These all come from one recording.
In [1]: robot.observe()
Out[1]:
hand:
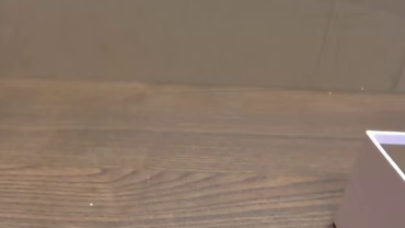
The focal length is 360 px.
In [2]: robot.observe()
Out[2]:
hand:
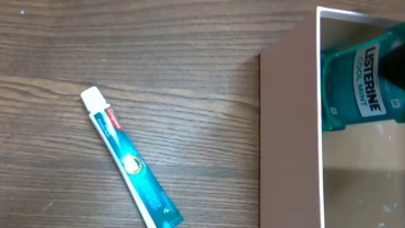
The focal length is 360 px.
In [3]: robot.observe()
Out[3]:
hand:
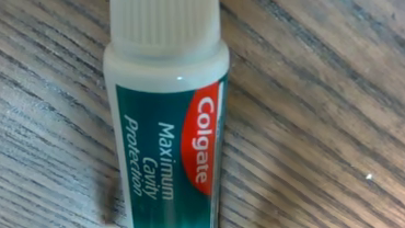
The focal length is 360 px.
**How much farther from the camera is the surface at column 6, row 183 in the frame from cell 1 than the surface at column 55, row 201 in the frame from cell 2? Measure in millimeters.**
59

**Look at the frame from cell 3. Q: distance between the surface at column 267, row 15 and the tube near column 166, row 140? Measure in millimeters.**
33

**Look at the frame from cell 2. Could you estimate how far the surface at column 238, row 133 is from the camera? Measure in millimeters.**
354

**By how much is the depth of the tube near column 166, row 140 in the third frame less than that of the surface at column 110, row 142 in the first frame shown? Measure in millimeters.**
375

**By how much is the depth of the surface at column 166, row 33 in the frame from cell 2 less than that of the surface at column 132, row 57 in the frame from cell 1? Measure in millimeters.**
233

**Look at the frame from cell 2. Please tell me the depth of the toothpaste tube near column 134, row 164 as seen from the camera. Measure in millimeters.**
301

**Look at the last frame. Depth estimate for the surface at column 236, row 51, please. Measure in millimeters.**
77

